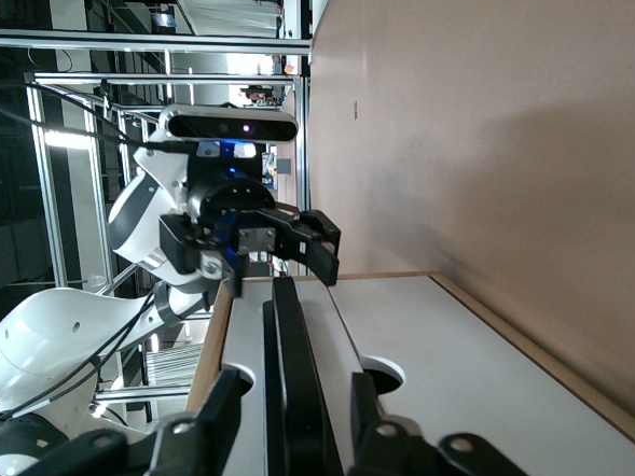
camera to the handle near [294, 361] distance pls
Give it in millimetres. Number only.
172
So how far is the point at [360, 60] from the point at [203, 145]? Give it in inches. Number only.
17.1
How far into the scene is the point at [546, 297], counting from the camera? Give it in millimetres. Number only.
243
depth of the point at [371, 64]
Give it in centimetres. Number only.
61.5
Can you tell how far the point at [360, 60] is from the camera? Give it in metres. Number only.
0.675
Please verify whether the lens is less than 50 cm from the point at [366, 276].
Yes.
